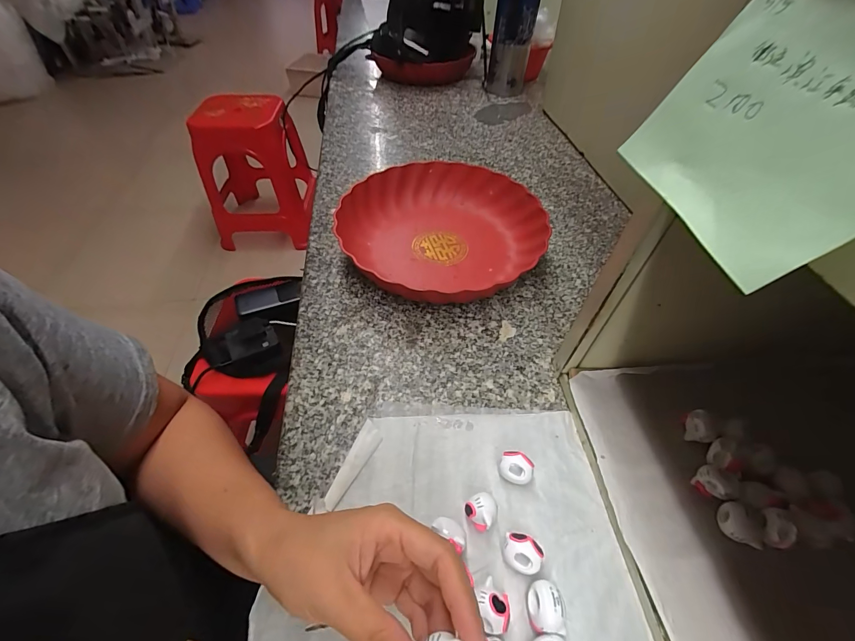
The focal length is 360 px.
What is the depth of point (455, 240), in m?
0.409
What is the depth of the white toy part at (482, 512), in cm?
25.3
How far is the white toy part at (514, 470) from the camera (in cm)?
27.4
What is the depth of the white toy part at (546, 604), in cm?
22.1
